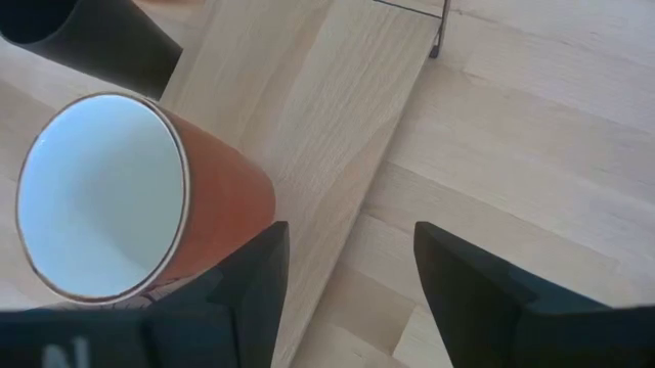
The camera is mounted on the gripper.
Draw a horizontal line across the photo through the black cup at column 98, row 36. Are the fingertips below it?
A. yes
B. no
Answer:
A. yes
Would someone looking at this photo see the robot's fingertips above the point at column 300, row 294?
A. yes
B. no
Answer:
A. yes
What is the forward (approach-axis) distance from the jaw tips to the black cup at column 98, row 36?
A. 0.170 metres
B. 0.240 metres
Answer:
A. 0.170 metres
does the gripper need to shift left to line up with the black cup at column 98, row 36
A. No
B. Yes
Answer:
B. Yes
